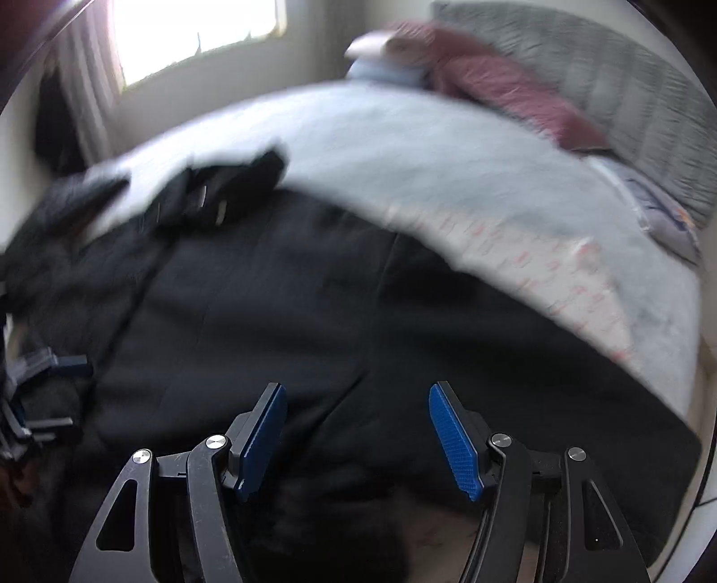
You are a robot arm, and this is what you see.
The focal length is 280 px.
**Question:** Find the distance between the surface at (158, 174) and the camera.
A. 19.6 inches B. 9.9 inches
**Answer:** A

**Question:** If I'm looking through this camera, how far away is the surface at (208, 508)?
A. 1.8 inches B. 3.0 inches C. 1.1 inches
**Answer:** A

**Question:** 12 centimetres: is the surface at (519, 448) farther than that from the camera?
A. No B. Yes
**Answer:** A

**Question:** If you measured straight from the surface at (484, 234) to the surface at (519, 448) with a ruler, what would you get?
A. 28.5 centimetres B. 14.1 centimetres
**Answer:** A

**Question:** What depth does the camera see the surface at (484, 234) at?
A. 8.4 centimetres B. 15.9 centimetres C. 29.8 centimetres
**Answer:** C

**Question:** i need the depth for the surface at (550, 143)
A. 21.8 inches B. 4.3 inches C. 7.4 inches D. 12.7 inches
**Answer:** A

